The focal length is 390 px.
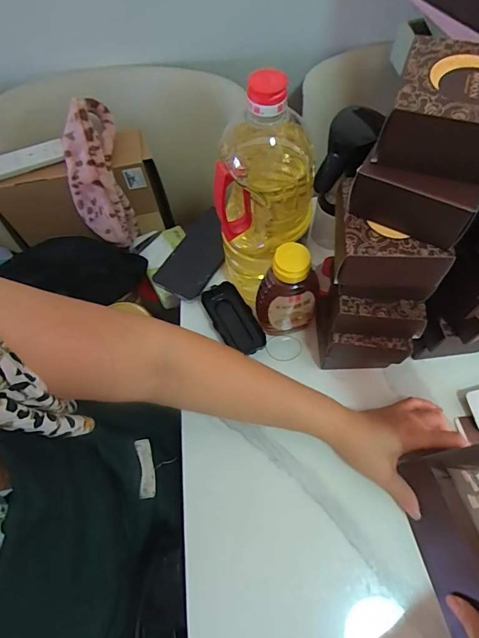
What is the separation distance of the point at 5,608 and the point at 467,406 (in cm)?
49.2

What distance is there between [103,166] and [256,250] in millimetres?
289

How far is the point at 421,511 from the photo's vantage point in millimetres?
422

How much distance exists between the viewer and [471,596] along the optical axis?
380 mm

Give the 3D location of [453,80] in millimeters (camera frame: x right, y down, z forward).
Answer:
(144, -161, 266)

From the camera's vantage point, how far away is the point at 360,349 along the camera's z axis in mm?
443

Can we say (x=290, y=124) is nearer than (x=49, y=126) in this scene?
Yes

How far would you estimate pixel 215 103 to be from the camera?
27.66 inches

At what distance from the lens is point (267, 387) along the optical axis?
0.418m

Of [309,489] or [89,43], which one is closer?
[309,489]

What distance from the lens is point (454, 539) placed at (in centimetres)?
40.1

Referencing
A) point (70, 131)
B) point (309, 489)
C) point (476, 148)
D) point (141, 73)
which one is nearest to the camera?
point (476, 148)

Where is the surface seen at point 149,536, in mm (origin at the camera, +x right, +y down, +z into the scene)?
(-103, 249, 451)

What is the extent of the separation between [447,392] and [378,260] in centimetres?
28.7

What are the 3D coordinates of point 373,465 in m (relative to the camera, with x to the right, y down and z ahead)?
(0.146, 0.161, 0.431)

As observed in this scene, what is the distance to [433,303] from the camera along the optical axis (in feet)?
1.429

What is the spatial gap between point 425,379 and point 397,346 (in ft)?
0.418

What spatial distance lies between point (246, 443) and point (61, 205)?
500 millimetres

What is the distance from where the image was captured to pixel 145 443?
486 millimetres

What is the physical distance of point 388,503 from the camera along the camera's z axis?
0.435 meters

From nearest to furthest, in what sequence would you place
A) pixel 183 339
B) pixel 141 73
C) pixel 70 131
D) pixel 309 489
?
pixel 183 339 → pixel 309 489 → pixel 70 131 → pixel 141 73

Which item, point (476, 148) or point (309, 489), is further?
point (309, 489)

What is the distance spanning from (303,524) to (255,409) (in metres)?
0.145
